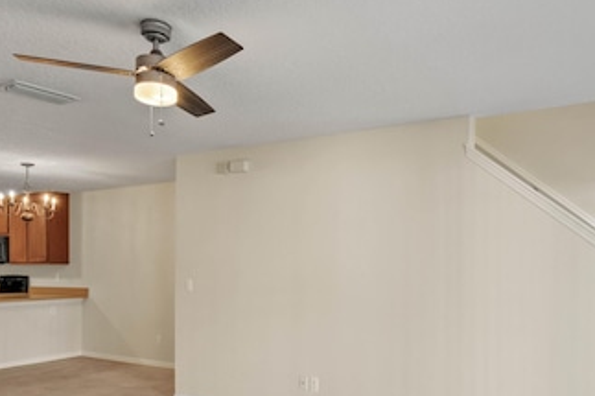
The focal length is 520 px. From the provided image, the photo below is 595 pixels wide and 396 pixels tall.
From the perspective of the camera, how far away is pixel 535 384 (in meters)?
3.53

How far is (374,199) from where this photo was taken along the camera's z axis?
4479mm

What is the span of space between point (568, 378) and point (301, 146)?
9.98 feet

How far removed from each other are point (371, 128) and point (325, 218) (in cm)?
90

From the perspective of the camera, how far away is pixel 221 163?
18.2 ft

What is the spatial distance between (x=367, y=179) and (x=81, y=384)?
14.9 ft

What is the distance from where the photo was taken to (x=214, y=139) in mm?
5098

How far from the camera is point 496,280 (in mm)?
3791

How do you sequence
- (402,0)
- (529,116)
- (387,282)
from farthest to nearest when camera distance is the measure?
(529,116) → (387,282) → (402,0)

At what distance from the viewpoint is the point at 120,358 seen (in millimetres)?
8068

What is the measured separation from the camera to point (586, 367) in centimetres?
336

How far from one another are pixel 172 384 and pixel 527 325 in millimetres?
4516

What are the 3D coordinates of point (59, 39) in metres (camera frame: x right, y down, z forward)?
(-1.21, -0.80, 3.01)

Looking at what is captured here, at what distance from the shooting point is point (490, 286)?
150 inches

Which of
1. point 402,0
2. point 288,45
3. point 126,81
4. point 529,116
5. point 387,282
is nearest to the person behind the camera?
point 402,0

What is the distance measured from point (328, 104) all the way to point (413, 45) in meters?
1.12

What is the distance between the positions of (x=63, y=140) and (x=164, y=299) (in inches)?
120

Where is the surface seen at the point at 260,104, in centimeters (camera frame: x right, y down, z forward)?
(-24, -66, 395)

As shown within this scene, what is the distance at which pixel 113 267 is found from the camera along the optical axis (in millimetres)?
8320

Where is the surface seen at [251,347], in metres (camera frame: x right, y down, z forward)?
(-0.44, 1.49, 5.07)

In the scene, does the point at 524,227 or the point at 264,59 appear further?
the point at 524,227

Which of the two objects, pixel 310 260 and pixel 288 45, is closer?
pixel 288 45

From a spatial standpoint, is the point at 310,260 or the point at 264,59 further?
the point at 310,260
